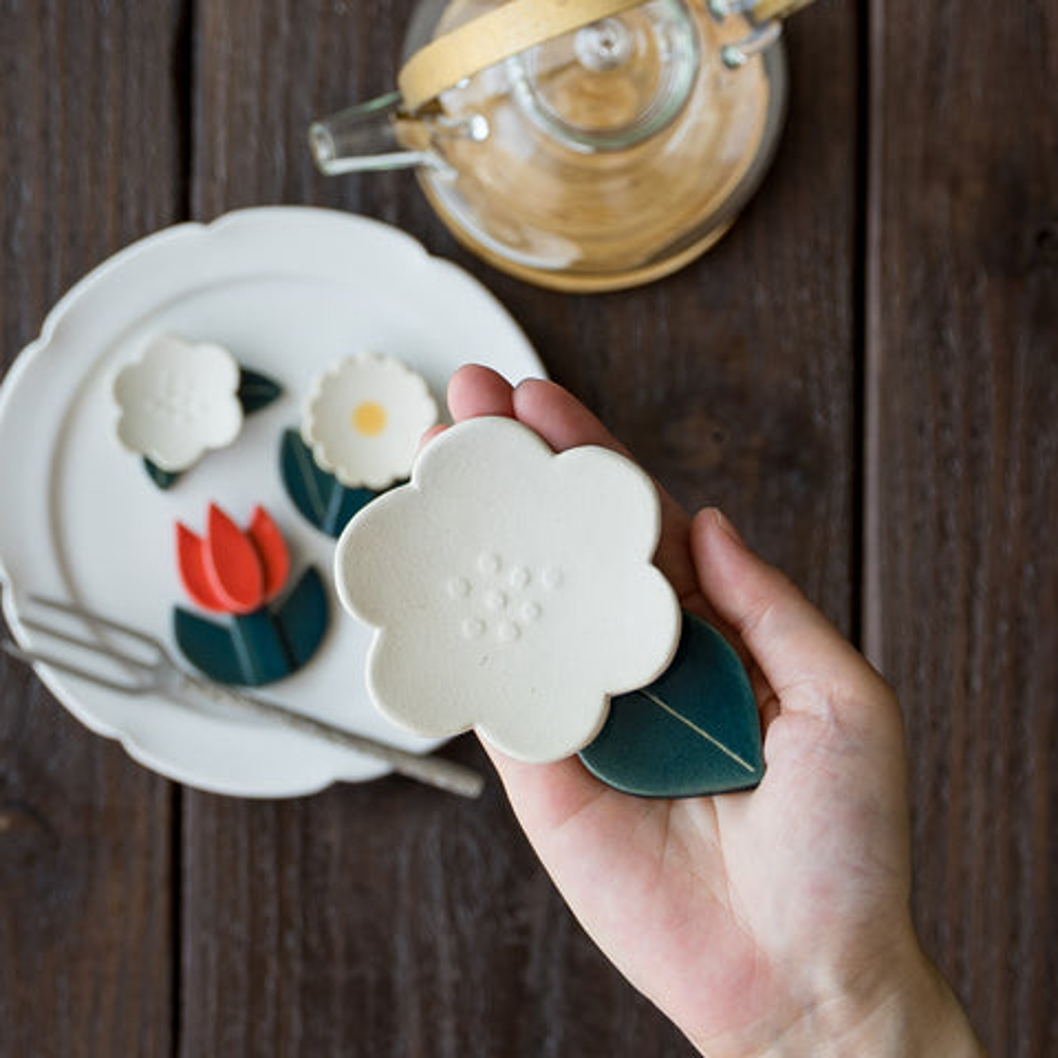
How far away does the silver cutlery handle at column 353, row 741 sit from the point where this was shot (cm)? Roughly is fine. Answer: 61 cm
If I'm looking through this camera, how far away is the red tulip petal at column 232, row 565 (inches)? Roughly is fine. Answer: 24 in
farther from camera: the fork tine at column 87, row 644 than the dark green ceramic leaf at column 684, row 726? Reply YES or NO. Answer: YES
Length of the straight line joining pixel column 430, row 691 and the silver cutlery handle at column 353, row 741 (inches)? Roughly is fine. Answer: 4 in
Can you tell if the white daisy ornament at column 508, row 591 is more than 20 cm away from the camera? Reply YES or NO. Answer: YES
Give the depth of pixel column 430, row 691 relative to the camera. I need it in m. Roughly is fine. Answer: 0.51 m
